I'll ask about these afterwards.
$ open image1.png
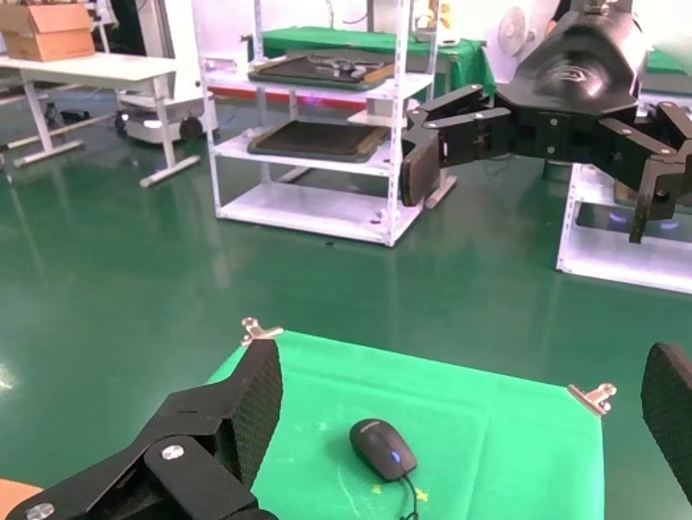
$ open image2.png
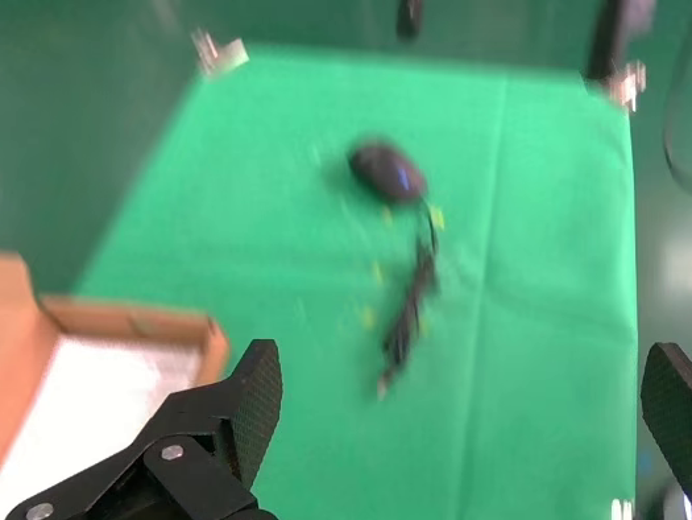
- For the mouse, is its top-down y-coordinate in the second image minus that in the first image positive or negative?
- Negative.
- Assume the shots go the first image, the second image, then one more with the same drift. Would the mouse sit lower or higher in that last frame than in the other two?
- Higher.
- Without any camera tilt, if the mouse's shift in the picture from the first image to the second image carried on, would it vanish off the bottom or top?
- Top.
